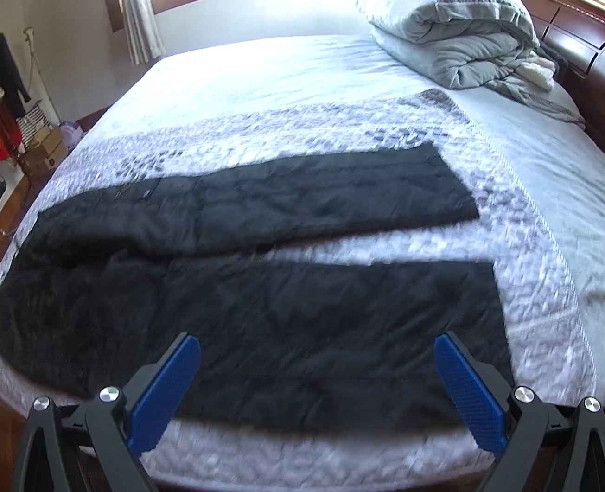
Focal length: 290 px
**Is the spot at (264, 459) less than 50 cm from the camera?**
yes

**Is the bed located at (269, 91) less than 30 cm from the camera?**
no

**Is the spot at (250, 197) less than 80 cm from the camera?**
yes

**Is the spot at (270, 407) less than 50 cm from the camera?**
yes

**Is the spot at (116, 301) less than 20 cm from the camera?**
no

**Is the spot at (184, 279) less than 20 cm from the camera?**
no

